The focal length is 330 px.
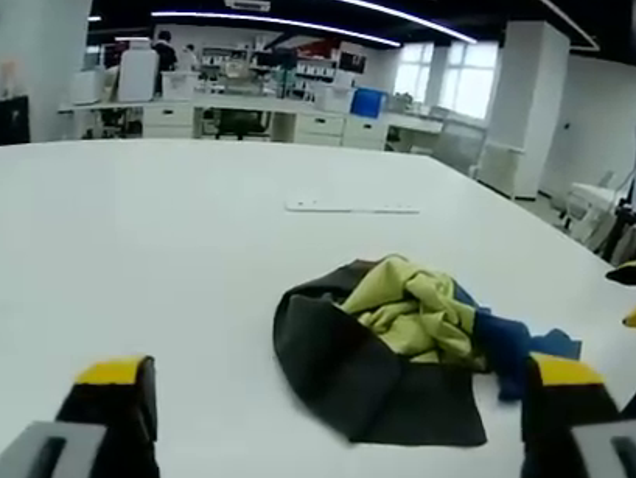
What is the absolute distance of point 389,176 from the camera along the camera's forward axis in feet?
3.131

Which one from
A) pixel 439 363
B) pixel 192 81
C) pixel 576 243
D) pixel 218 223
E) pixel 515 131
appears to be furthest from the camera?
pixel 515 131

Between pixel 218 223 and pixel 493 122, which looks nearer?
pixel 218 223

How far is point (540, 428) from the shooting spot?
64mm

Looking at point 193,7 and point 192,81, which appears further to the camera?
point 193,7

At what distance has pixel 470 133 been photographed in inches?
103.67

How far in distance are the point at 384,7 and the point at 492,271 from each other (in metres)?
5.655

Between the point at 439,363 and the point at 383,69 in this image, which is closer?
the point at 439,363

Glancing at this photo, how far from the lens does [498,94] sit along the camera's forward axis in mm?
4033

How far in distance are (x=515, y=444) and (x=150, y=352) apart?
0.354m

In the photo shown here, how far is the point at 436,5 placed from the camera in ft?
13.662

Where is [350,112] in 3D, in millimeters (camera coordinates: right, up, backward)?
(283, 1115, -2747)

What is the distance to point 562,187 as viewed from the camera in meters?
4.127

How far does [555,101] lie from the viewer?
3.534 m

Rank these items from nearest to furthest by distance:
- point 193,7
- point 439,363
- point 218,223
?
point 439,363
point 218,223
point 193,7

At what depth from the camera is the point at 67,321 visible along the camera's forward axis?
0.275m

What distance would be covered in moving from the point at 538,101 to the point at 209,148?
4482mm

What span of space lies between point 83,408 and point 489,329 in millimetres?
330

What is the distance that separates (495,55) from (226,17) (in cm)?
536.6

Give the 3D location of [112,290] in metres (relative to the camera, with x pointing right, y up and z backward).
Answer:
(-0.251, -0.065, -0.341)

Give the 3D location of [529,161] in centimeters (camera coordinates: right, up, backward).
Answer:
(299.0, 107.5, -385.1)

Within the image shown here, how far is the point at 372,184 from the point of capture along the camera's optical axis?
851mm

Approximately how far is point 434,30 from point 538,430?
23.938ft
